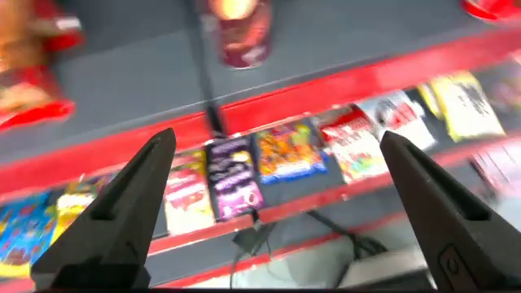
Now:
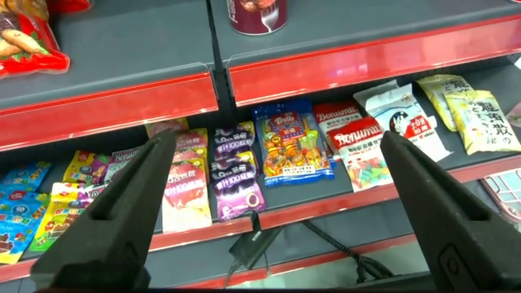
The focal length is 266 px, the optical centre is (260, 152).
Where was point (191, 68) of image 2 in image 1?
[187, 108]
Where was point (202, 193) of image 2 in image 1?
[203, 195]
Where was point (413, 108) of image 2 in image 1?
[398, 97]
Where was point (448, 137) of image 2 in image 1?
[434, 124]
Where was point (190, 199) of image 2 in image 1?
[192, 202]
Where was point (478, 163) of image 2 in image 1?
[463, 145]
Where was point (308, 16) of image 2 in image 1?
[290, 45]
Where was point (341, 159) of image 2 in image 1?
[332, 153]
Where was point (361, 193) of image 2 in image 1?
[355, 184]
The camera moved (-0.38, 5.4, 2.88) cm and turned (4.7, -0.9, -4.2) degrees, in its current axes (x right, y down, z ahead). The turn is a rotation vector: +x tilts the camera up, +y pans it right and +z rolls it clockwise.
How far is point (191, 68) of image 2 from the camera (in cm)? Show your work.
Same point in image 1: (187, 108)
Lens distortion: small
Corrected for the turn = (187, 108) rotated by (-4.7, 0.9, 4.2) degrees = (195, 125)
Disparity in y = 125 − 68 = 57 px
Pixels from centre = 125 − 152 = -27 px
Depth = (focal length × move down − pixels from centre × move ahead) ÷ disparity = (266 × 5.4 − (-27) × 2.88) ÷ 57 = (1436.4 − (-77.76)) ÷ 57 = 1514.16 ÷ 57 = 26.6 cm
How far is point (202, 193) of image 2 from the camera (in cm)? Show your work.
Same point in image 1: (203, 195)
Lens distortion: small
Corrected for the turn = (203, 195) rotated by (-4.7, 0.9, 4.2) degrees = (203, 213)
Disparity in y = 213 − 193 = 20 px
Pixels from centre = 213 − 152 = 61 px
Depth = (focal length × move down − pixels from centre × move ahead) ÷ disparity = (266 × 5.4 − 61 × 2.88) ÷ 20 = (1436.4 − 175.68) ÷ 20 = 1260.72 ÷ 20 = 63.0 cm
